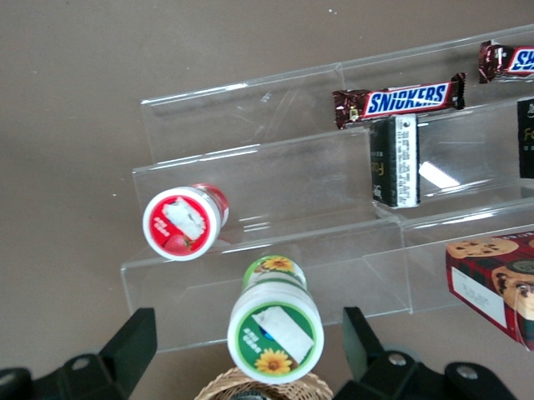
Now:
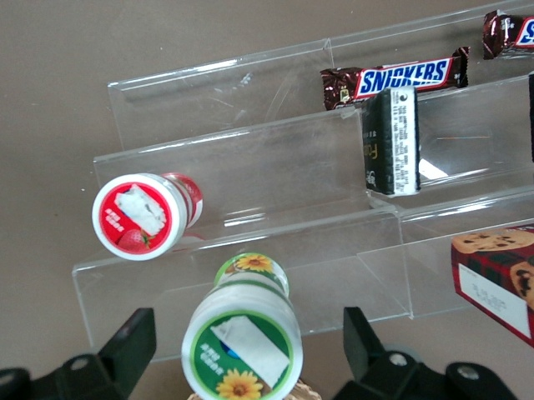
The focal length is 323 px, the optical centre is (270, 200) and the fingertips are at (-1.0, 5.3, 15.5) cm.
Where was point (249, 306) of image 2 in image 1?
[282, 298]
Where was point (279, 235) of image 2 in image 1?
[298, 240]
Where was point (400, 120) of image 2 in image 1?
[404, 143]
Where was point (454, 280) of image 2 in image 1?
[448, 280]
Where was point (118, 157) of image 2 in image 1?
[155, 169]
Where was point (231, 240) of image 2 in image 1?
[257, 244]
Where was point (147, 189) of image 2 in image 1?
[190, 201]
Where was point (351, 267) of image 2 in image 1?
[359, 269]
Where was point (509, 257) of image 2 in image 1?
[492, 262]
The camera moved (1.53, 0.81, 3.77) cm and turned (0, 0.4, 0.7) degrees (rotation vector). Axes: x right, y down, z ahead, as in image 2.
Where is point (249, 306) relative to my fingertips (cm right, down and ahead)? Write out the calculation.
Match in image 1: (282, 298)
Lens distortion: small
With the camera's turn undone = (282, 298) rotated by (0, -0.4, -0.7) degrees = (281, 298)
Disparity in x = 281 - 249 = 32 px
Pixels from centre = 281 - 270 = 11 px
Depth = (focal length · move right - pixels from centre · move ahead) / disparity = (323 · 1.53 - 11 · 3.77) / 32 = (494.19 - 41.47) / 32 = 452.72 / 32 = 14.1 cm
Right of the camera = (x - centre x) · depth / focal length = (249 - 270) · 14.1 / 323 = -0.9 cm
Down from the camera = (y - centre y) · depth / focal length = (306 - 200) · 14.1 / 323 = 4.6 cm
From the fingertips = (right, down, depth) - fingertips = (-0.9, 4.6, 14.1) - (-1.0, 5.3, 15.5) = (0.1, -0.7, -1.4) cm
Between the fingers? yes
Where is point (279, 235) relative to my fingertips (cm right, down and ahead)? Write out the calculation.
Match in image 1: (298, 240)
Lens distortion: small
With the camera's turn undone = (298, 240) rotated by (0, -0.4, -0.7) degrees = (296, 240)
Disparity in x = 296 - 279 = 17 px
Pixels from centre = 296 - 270 = 26 px
Depth = (focal length · move right - pixels from centre · move ahead) / disparity = (323 · 1.53 - 26 · 3.77) / 17 = (494.19 - 98.02) / 17 = 396.17 / 17 = 23.3 cm
Right of the camera = (x - centre x) · depth / focal length = (279 - 270) · 23.3 / 323 = 0.6 cm
Down from the camera = (y - centre y) · depth / focal length = (235 - 200) · 23.3 / 323 = 2.5 cm
From the fingertips = (right, down, depth) - fingertips = (0.6, 2.5, 23.3) - (-1.0, 5.3, 15.5) = (1.6, -2.8, 7.8) cm
Between the fingers? no
